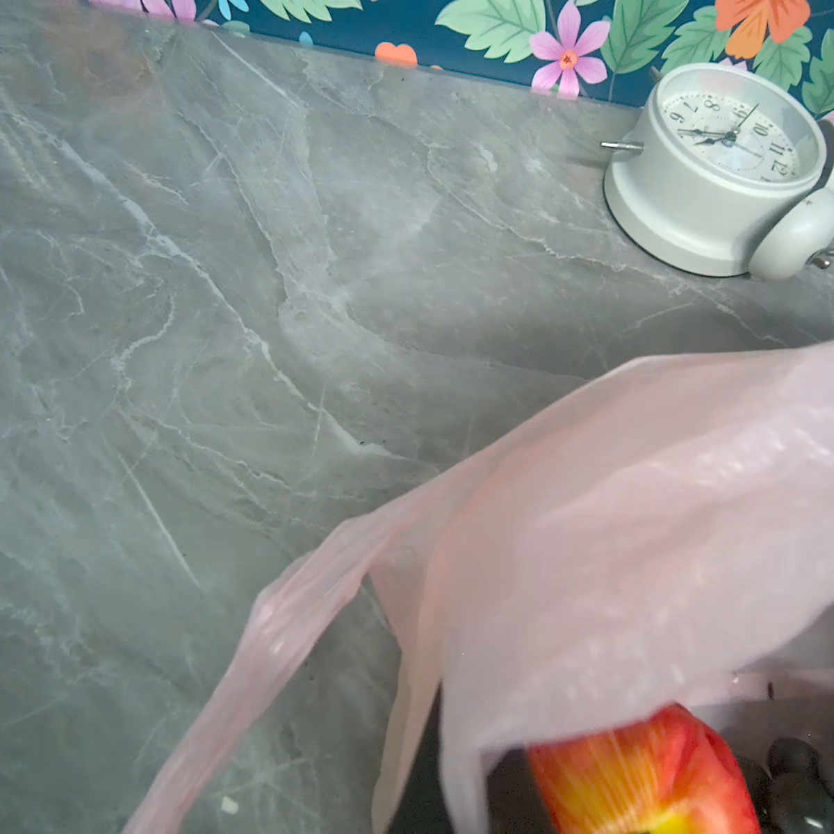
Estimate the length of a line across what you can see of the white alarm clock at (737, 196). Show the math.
Real span ≈ 12.6 cm
Opposite edges: (694, 65), (764, 277)
Span in pixels = √((764 - 694)² + (277 - 65)²) = 223 px
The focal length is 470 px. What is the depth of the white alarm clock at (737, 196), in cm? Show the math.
Depth = focal length · real span / span in pixels = 470 · 12.6 / 223 = 26.6 cm
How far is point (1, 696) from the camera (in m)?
0.154
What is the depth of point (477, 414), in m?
0.222
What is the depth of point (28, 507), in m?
0.179
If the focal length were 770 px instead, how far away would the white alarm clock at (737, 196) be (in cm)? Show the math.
Depth = focal length · real span / span in pixels = 770 · 12.6 / 223 = 43.5 cm
